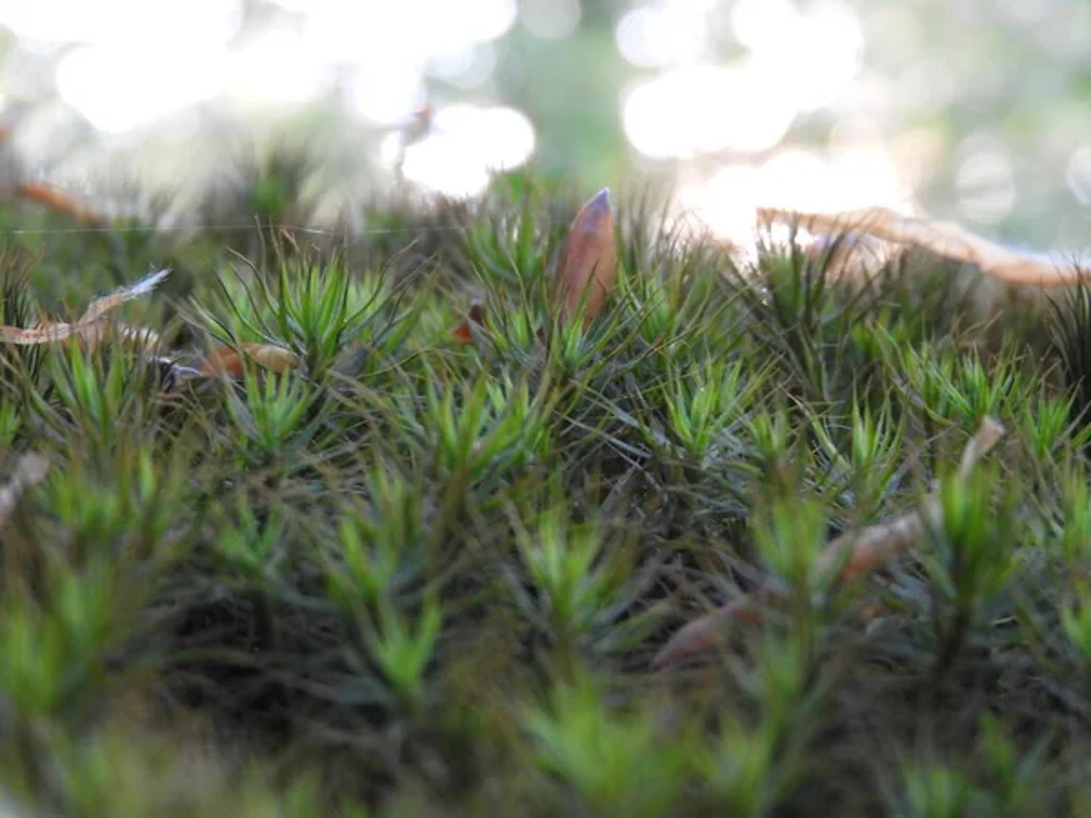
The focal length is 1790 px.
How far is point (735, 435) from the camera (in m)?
0.246
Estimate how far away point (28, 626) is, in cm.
18.8
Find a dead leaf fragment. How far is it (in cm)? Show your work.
Position in the image: (835, 555)
Opposite edges: (657, 664), (1002, 435)
Span in pixels = sqrt((1002 - 657)^2 + (664 - 435)^2) = 414 px
Actual span: about 5.0 cm
Distance = focal length * actual span / span in pixels = 1790 * 5.0 / 414 = 21.6 cm
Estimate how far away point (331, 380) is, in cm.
24.7
